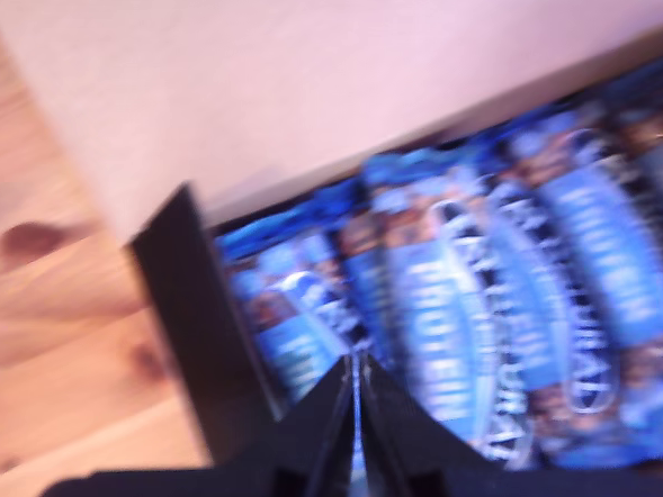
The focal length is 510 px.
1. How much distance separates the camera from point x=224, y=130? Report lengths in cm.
16.1
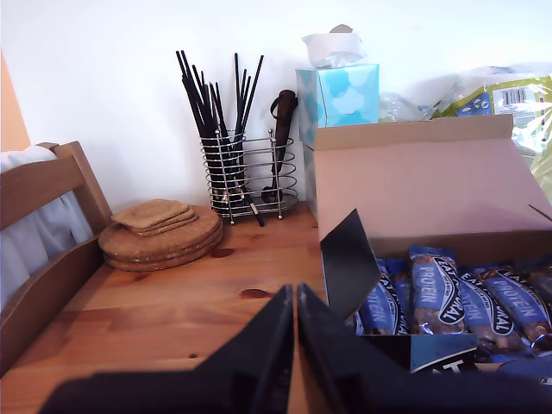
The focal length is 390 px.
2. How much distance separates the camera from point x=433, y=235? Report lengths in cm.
37.1
